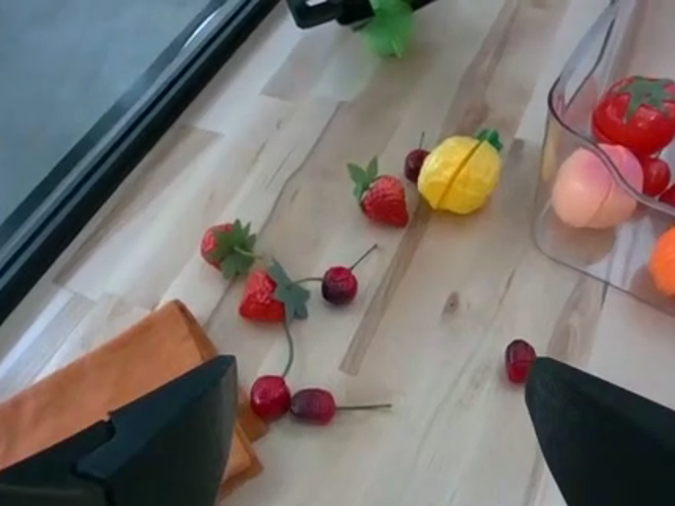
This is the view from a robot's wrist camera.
fingertips → the strawberry @ (380,191): 0.248 m.
axial distance tip to the cherry @ (519,353): 0.156 m.
horizontal and vertical fingertip correction for the yellow fruit @ (461,172): 0.068 m to the right / 0.014 m up.
